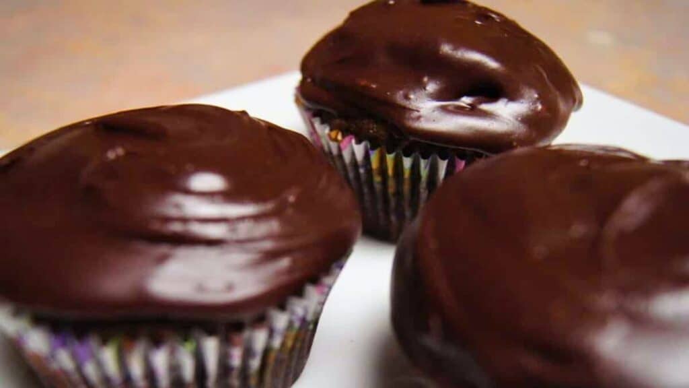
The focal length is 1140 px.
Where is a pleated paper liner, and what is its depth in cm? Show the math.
Position in the image: (385, 175)
Edge pixels: (311, 141), (431, 192)
Size in pixels = √((431 - 311)² + (192 - 141)²) = 130 px
True size ≈ 3.2 cm
Distance = focal length × true size / size in pixels = 1140 × 3.2 / 130 = 28.1 cm
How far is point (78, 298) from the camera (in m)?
0.21
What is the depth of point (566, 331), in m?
0.20
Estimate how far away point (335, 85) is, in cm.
27.4
